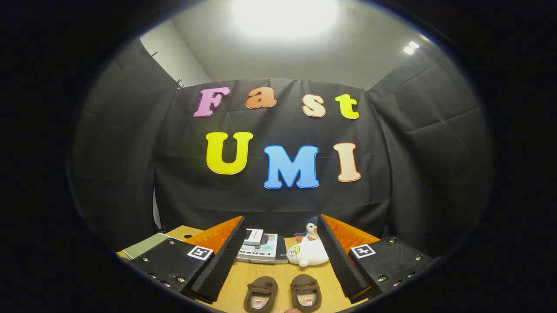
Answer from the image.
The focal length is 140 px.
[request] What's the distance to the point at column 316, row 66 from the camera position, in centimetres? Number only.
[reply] 188.8
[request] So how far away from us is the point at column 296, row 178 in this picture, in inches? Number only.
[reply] 35.4
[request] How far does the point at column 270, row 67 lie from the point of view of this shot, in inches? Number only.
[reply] 79.1
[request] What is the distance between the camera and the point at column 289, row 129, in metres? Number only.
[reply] 0.958
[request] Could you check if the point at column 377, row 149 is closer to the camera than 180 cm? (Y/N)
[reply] Y.
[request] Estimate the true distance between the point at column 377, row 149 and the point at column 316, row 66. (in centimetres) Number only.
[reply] 205.1
